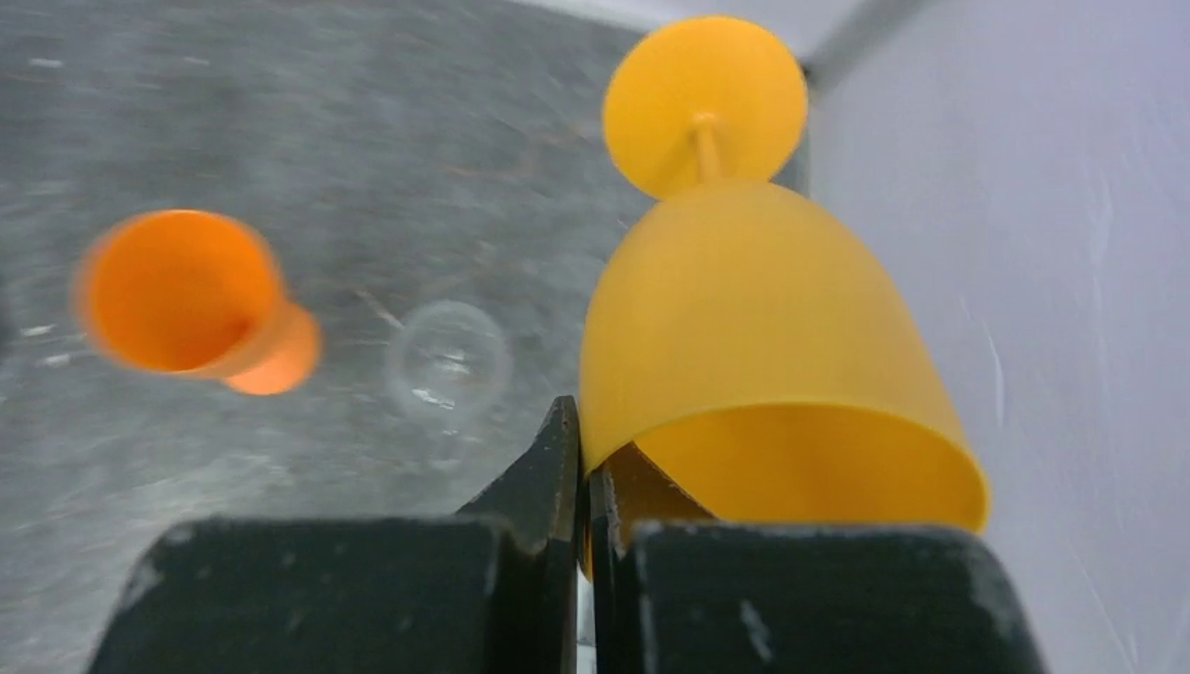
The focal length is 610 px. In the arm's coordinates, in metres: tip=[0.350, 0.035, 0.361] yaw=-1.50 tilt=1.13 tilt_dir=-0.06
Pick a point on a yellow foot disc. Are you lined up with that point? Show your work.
Yellow foot disc: pixel (712, 70)
Going straight down, the gripper lands at: (585, 407)
Error right in the picture ≈ 0.051 m
Error up in the picture ≈ 0.121 m
Picture right, in the arm's axes = (cos(yaw), sin(yaw)) = (cos(-1.50), sin(-1.50)) = (0.071, -0.997)
Picture up, in the arm's axes = (-sin(yaw), cos(yaw)) = (0.997, 0.071)
Move = error right · picture right + error up · picture up = 0.051 · (0.071, -0.997) + 0.121 · (0.997, 0.071) = (0.124, -0.042) m
Goal = tip + move = (0.350, 0.035) + (0.124, -0.042) = (0.474, -0.007) m
Distance to move = √(0.124² + (-0.042)²) = 0.131 m
Lined up (within 0.02 m)? 0.131 ≥ 0.02, so no
